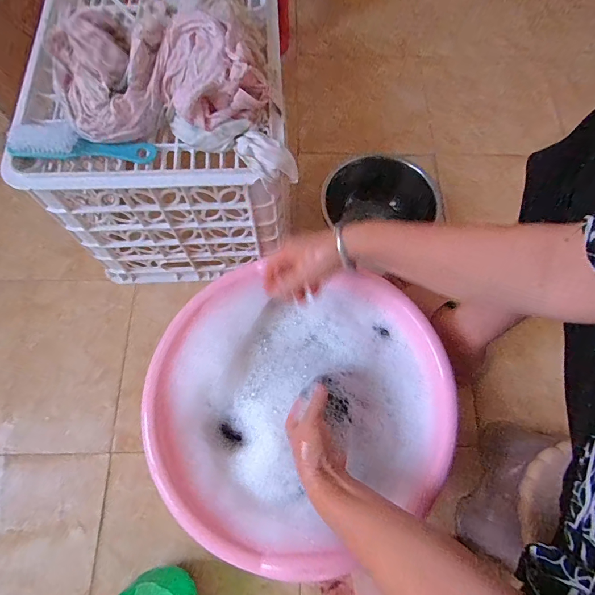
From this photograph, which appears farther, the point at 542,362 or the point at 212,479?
the point at 542,362

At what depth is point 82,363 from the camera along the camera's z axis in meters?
0.632

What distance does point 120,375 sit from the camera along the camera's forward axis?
0.628 meters

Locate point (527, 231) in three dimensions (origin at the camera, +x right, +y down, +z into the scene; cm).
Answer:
(19.6, -5.6, 30.0)

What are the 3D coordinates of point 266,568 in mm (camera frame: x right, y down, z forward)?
(-33, 298, 374)

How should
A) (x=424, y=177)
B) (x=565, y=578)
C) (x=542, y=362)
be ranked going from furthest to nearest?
1. (x=424, y=177)
2. (x=542, y=362)
3. (x=565, y=578)

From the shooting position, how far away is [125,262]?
2.055 ft

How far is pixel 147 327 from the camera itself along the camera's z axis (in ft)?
2.167

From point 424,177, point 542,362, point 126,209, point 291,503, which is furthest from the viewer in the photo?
point 424,177

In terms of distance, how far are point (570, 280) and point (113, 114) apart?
49.5 centimetres

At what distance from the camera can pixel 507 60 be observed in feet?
3.139

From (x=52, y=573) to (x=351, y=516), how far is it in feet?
1.575

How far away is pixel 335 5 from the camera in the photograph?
1032 mm

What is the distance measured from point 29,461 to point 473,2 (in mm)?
1568

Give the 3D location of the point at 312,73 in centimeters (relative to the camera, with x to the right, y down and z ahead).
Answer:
(3.8, -51.0, 84.9)

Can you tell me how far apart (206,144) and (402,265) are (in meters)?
0.287

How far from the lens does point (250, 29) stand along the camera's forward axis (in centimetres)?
50.5

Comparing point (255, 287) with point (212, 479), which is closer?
point (212, 479)

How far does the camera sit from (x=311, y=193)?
755mm

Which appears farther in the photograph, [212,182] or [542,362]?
[542,362]

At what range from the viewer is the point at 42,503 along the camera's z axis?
534 mm

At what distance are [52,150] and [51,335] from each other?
34.9cm

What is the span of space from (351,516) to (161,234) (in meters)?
0.464
